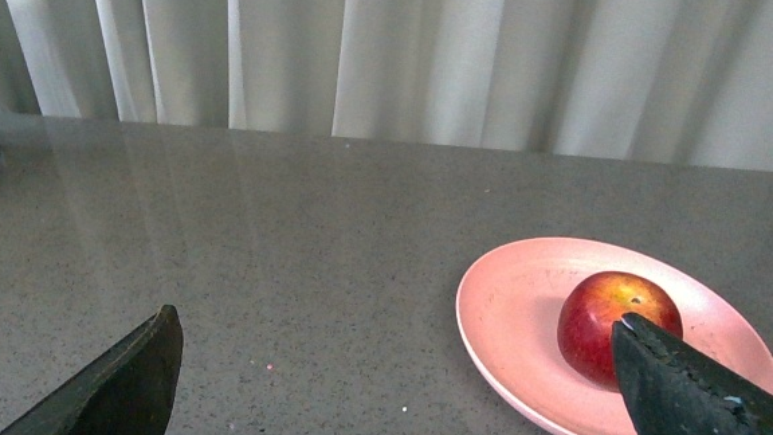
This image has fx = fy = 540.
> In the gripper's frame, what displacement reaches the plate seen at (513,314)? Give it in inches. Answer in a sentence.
Move the gripper 5.3 inches to the right, 8.9 inches down and 10.6 inches forward.
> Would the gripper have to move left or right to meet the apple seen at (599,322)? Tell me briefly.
My answer: right.
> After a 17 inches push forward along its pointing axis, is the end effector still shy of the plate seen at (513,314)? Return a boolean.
false
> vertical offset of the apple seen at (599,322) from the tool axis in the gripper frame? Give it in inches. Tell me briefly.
Shift 6.8 inches down.
